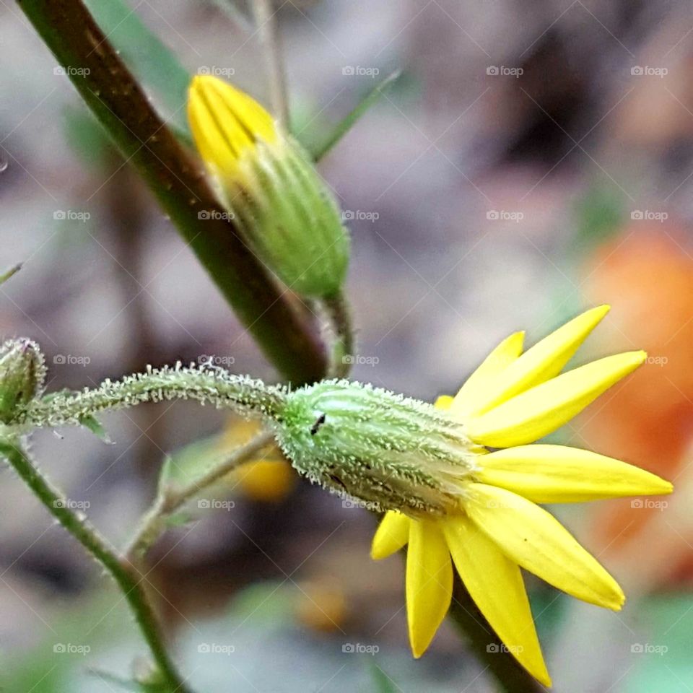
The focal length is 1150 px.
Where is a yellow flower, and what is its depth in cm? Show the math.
Pixel: (515, 494)
Opposite edges: (420, 655), (593, 309)
Size in the image = √((593 - 420)² + (655 - 309)²) = 387 px
Actual size ≈ 1.8 cm
Distance from the camera = focal length × actual size / size in the image = 1150 × 1.8 / 387 = 5.3 cm
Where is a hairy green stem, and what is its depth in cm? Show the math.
Pixel: (158, 392)
Opposite edges: (19, 413), (284, 390)
Size in the image = √((284 - 19)² + (413 - 390)²) = 266 px
Actual size ≈ 1.2 cm
Distance from the camera = focal length × actual size / size in the image = 1150 × 1.2 / 266 = 5.2 cm
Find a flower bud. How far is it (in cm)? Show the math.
Pixel: (270, 189)
Opposite edges: (198, 76), (337, 293)
Size in the image = √((337 - 198)² + (293 - 76)²) = 258 px
Actual size ≈ 1.4 cm
Distance from the camera = focal length × actual size / size in the image = 1150 × 1.4 / 258 = 6.2 cm
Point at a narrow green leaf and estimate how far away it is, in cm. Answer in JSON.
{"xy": [354, 116], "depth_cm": 6.6}
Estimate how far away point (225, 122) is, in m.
0.061
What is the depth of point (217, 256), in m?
0.063
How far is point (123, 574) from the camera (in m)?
0.062
